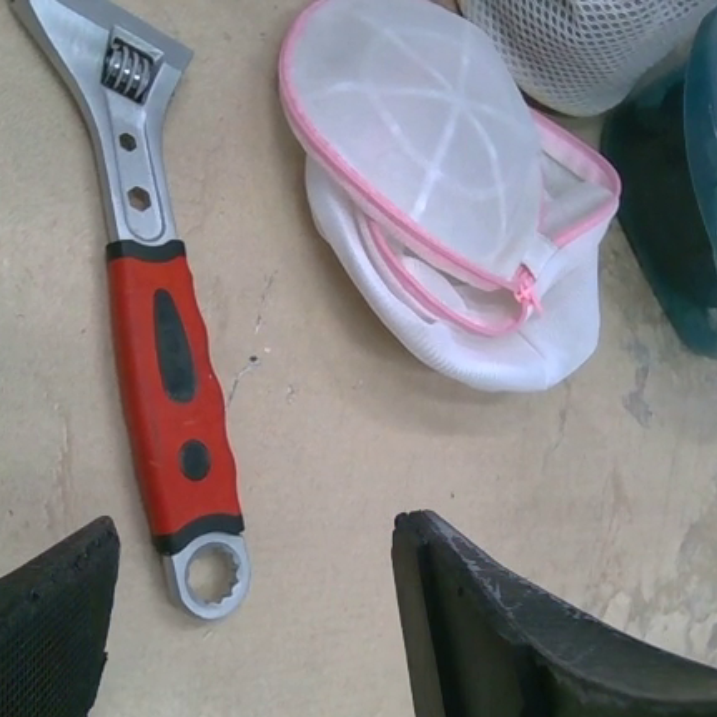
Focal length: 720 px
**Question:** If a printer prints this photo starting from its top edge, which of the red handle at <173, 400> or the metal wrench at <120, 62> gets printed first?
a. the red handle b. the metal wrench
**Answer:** b.

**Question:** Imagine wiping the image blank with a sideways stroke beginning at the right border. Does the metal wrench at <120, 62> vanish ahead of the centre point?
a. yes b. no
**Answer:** b.

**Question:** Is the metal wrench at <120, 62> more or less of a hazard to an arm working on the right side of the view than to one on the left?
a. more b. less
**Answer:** b.

